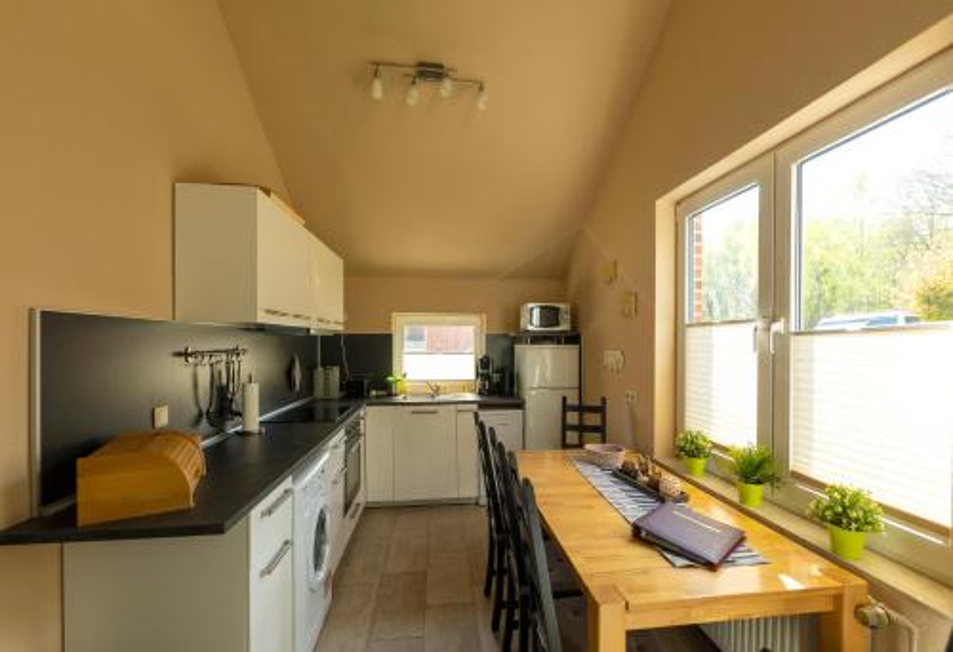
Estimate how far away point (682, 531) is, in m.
1.356
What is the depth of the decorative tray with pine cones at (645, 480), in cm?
183.1
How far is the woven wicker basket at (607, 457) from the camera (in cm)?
221.7
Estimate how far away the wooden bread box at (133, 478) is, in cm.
118.4
